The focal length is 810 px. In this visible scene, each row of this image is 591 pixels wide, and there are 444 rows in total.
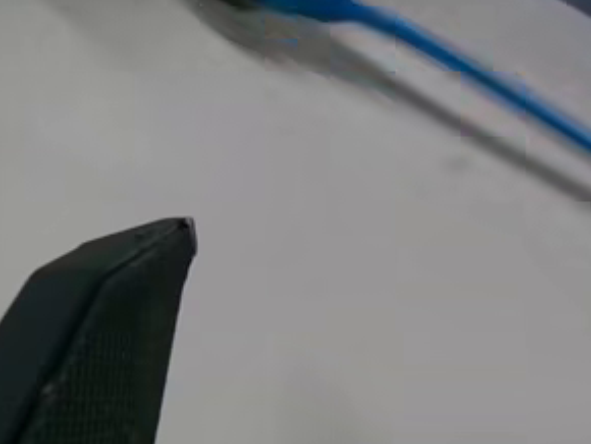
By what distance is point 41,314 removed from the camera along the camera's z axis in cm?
7.5

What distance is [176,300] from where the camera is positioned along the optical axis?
0.10 m

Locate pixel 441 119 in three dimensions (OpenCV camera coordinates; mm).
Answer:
(39, -28, 212)

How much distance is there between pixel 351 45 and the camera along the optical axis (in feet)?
0.76

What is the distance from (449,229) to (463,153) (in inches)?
0.91

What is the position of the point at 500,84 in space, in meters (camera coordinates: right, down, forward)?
(0.055, -0.037, 0.209)

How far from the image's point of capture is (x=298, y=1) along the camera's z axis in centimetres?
21.8

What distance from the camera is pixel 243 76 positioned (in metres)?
0.23

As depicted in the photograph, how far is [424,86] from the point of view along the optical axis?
218mm

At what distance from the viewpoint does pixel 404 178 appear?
0.20 meters

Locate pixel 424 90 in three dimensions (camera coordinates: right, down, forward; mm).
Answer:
(36, -36, 217)

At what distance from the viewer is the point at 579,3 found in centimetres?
22.3

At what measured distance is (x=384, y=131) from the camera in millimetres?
213
